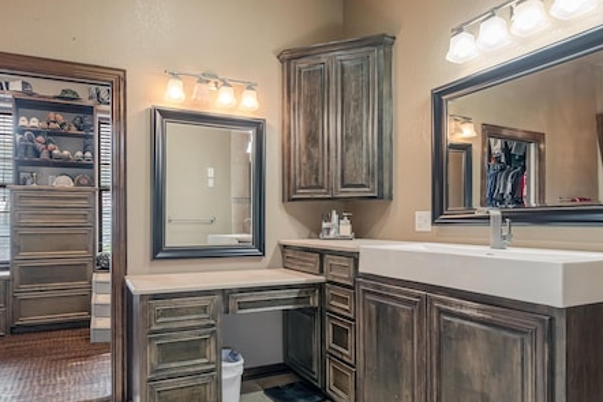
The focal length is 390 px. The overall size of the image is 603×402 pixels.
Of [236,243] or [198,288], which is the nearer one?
[198,288]

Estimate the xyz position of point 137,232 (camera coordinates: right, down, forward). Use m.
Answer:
(-1.09, 0.21, 2.50)

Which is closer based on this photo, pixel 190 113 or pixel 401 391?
pixel 401 391

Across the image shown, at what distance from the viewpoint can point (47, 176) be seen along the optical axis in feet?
13.9

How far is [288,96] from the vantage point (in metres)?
3.03

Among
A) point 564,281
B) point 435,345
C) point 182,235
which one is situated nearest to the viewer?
point 564,281

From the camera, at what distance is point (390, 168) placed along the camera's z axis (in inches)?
111

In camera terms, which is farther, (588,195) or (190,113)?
(190,113)

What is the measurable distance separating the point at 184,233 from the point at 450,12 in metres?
2.15

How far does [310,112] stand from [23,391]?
110 inches

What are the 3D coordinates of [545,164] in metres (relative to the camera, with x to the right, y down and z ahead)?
(1.14, -0.17, 2.01)

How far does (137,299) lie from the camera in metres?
2.03

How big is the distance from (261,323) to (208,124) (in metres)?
1.53

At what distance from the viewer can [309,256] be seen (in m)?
2.69

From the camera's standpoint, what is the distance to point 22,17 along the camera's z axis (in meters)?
2.24

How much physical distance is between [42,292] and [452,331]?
13.1 ft

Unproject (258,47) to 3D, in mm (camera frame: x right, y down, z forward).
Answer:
(-335, -1147, 3011)

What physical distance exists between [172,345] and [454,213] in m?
1.77

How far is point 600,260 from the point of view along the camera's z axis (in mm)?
1401

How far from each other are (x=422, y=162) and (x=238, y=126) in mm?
1294

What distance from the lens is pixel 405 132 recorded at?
2.74 m

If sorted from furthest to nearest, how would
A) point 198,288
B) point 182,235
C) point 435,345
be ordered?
1. point 182,235
2. point 198,288
3. point 435,345

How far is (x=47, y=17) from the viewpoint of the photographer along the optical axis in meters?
2.31
